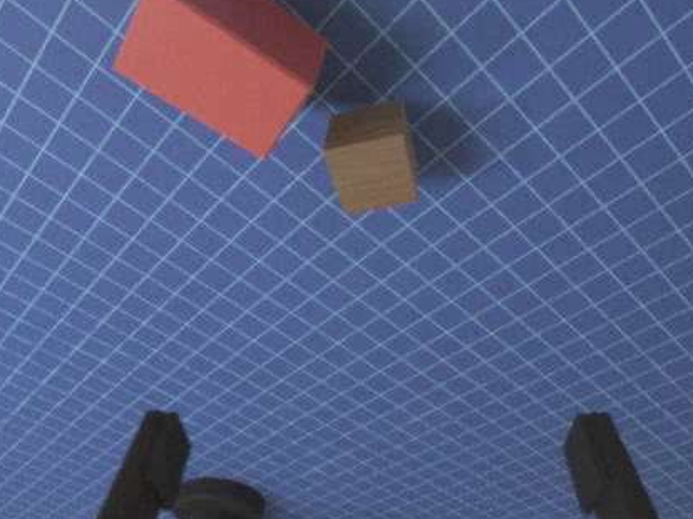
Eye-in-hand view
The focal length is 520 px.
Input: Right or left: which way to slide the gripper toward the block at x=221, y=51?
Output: left
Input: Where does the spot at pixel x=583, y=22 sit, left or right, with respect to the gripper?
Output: right
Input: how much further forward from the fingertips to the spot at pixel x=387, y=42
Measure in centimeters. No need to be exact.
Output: roughly 18 centimeters
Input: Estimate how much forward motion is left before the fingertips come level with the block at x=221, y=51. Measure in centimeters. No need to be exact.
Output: roughly 12 centimeters
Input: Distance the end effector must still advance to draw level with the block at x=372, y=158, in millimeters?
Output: roughly 142 millimeters
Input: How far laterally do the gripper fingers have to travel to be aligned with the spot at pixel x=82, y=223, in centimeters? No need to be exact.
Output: left: 17 centimeters
